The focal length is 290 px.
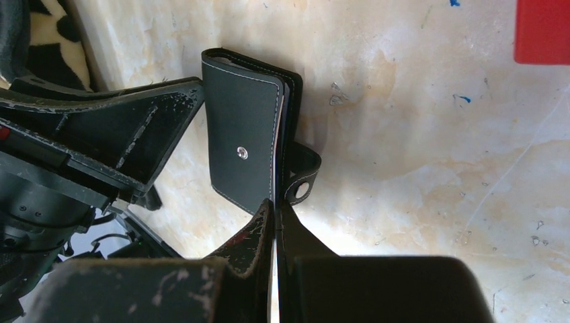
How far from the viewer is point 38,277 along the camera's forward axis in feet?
0.698

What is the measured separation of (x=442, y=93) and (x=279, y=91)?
74mm

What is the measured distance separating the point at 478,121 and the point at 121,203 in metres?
0.196

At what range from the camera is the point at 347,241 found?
18.1 cm

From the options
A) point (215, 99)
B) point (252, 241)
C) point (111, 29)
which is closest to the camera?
point (252, 241)

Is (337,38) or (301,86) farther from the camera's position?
(301,86)

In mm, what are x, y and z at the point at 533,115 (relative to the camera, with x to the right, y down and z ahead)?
(84, -16, 97)

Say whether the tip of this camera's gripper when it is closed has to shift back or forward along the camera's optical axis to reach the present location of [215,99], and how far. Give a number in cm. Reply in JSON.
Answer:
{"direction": "forward", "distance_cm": 3.5}

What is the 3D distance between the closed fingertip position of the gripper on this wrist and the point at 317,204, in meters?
0.046

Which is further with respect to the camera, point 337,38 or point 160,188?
point 160,188

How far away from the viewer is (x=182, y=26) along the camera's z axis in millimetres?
217

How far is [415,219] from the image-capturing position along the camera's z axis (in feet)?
0.468

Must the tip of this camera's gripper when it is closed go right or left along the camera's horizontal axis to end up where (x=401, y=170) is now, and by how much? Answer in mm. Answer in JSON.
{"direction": "right", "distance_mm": 59}

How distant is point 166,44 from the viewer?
0.243 metres

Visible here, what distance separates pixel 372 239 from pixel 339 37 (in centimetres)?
11.0

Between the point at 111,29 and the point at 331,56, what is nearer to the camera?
the point at 331,56

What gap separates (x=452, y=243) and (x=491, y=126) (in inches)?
2.25

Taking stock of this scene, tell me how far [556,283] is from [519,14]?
108mm

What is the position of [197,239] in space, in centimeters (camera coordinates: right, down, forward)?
(-10.9, 9.4, 36.1)

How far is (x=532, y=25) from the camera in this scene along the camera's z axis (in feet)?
0.200

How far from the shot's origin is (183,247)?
0.411 m

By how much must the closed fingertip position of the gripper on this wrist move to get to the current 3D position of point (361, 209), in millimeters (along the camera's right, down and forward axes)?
(47, 6, 15)

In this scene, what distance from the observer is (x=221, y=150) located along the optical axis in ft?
0.658

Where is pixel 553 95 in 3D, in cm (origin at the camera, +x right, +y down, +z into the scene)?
(8.6, -2.2, 9.2)

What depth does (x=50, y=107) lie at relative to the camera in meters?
0.160

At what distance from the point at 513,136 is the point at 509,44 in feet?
0.104

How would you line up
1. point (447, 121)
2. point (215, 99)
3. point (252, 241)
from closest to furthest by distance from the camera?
point (252, 241) < point (447, 121) < point (215, 99)
